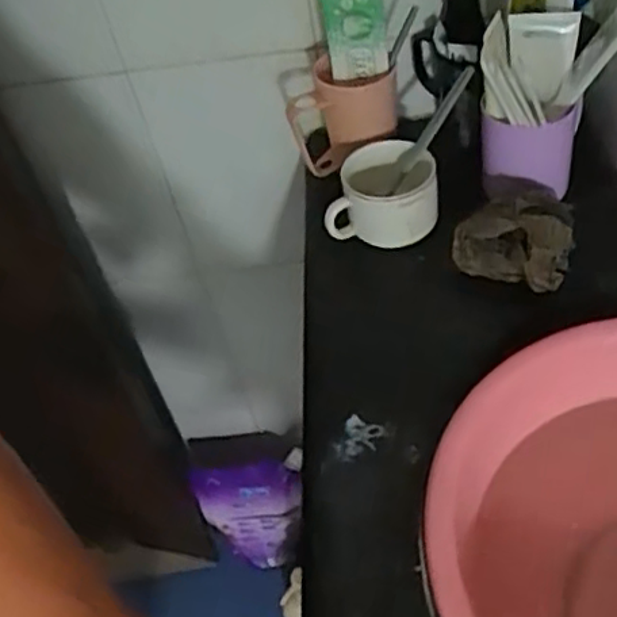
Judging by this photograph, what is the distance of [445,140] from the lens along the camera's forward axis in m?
0.800

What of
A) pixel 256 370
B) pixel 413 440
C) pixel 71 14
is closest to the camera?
pixel 413 440

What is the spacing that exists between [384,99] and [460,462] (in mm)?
358

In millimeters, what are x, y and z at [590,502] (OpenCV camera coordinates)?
(227, 156, 610)

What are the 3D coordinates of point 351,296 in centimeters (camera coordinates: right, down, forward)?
(4.1, -1.1, 71.9)

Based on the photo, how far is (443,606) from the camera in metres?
0.495

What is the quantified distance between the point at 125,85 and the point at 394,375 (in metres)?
0.446

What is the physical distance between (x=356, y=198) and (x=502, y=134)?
0.142 metres

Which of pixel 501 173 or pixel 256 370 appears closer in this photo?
pixel 501 173

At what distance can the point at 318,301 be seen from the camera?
2.363 feet

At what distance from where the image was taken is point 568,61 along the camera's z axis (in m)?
0.661

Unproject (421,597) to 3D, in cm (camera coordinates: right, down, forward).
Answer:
(7.3, 18.5, 49.8)

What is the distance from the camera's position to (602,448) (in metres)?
0.626

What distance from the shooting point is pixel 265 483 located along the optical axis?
1.201 m

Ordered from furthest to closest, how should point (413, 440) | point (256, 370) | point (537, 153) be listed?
point (256, 370)
point (537, 153)
point (413, 440)

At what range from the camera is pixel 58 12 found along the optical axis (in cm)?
81.5

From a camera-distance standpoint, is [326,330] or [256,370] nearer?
[326,330]

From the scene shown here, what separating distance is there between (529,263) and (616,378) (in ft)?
0.391

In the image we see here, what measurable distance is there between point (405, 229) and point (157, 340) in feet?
1.794

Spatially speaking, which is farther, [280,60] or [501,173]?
[280,60]

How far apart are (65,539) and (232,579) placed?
1041 millimetres

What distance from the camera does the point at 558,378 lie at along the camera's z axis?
61.3 cm

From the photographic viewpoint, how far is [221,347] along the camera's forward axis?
1110 millimetres
